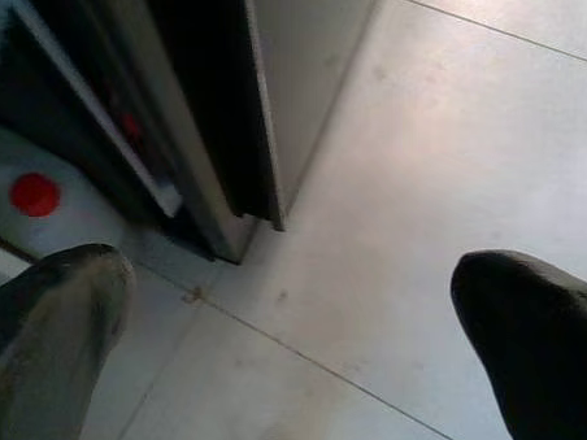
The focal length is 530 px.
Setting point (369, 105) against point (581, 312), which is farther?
point (369, 105)

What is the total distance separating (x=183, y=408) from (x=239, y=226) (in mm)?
247

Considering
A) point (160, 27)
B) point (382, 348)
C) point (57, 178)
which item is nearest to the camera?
point (160, 27)

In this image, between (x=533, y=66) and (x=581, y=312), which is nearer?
(x=581, y=312)

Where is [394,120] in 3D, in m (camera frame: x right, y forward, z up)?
(0.139, 0.739, 0.140)

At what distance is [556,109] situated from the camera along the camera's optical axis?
29.15 inches

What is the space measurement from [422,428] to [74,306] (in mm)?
606

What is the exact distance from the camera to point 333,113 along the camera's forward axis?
2.442ft

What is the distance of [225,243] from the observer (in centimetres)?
54.3

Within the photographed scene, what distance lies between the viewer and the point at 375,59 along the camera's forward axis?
0.772 m

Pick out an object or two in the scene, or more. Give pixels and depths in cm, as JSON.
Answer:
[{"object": "red cap", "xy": [24, 199], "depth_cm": 47.9}]

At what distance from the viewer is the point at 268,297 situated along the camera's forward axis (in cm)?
66.4

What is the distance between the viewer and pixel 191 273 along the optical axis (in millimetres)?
680

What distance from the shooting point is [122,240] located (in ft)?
2.041

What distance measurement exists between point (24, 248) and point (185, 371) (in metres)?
0.256

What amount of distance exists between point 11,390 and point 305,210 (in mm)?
641

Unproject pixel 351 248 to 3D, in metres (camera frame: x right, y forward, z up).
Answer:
(0.072, 0.678, -0.037)

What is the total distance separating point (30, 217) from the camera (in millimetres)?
482
